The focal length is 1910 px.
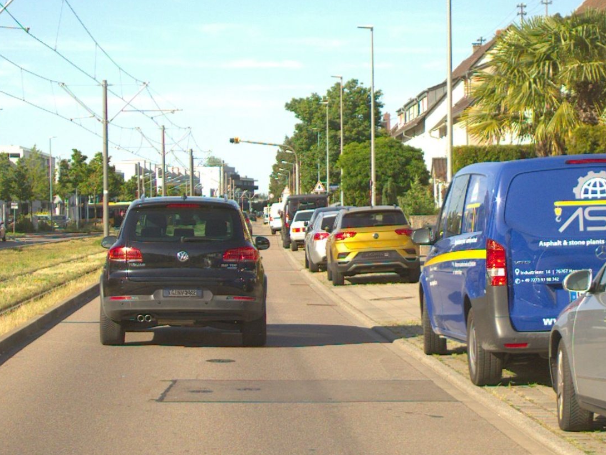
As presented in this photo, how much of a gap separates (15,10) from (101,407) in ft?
94.6

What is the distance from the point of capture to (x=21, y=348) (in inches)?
781

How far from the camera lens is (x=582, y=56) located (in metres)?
38.3

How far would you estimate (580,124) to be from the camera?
124ft

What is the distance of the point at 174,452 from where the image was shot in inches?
465

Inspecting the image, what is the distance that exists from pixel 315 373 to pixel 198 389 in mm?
1844

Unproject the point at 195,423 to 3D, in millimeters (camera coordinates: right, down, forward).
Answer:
(-756, 1372, 13411)

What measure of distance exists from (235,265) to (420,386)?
13.8 ft

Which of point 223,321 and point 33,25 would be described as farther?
point 33,25

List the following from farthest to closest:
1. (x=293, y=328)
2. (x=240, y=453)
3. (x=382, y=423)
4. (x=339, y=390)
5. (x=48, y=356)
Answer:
(x=293, y=328) → (x=48, y=356) → (x=339, y=390) → (x=382, y=423) → (x=240, y=453)

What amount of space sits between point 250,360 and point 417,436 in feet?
20.5

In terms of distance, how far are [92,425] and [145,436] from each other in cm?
80

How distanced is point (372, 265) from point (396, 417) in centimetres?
2400

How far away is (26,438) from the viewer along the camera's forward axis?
41.1 ft

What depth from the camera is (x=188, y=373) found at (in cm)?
1734

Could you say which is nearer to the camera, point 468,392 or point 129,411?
point 129,411

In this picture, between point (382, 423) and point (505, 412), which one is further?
point (505, 412)

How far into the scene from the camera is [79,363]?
1849cm

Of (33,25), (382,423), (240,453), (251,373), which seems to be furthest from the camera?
(33,25)

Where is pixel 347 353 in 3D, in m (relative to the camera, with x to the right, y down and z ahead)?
(0.46, 1.30, 19.91)

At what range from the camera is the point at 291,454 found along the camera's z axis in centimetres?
1157

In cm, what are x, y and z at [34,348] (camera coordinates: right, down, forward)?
(-283, 127, 2001)

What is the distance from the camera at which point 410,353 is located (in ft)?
65.8
